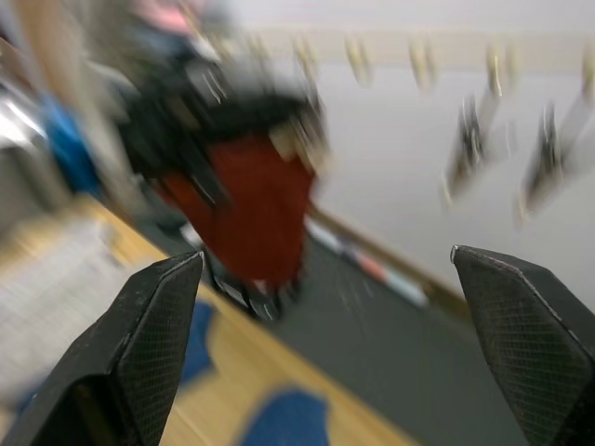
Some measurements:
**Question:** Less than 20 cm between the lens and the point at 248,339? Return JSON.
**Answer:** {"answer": false}

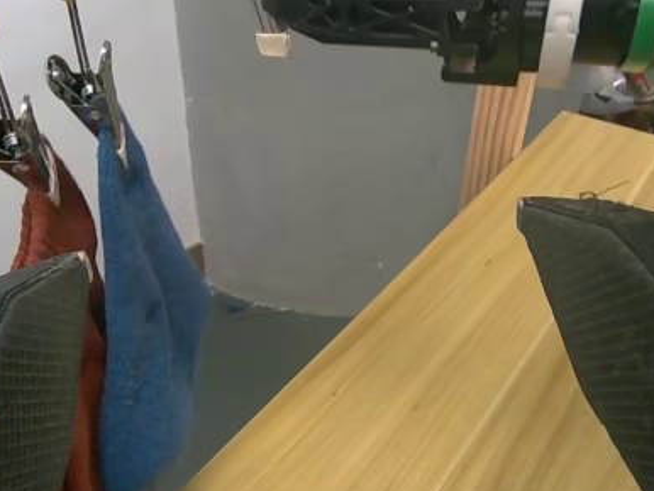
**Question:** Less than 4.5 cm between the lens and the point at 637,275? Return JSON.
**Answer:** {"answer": false}

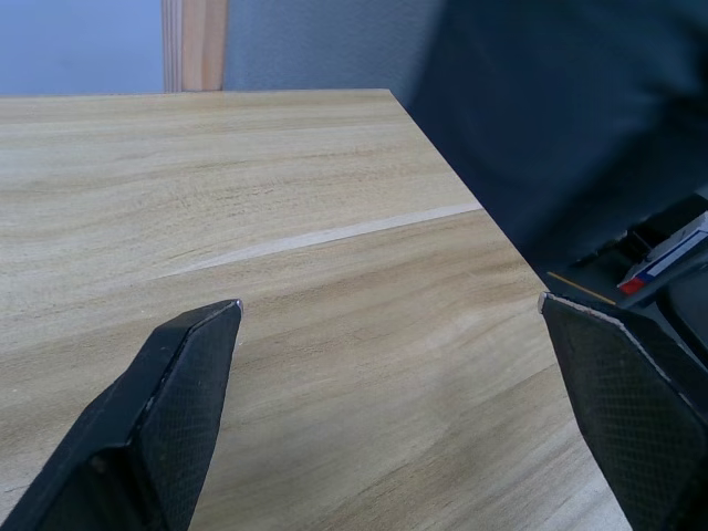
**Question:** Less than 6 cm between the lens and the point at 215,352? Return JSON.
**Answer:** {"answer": false}

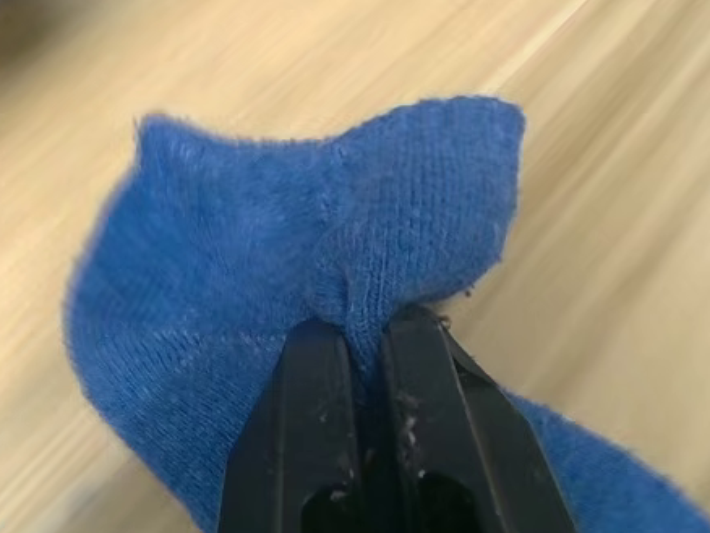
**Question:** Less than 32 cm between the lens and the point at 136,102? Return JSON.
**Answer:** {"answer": true}

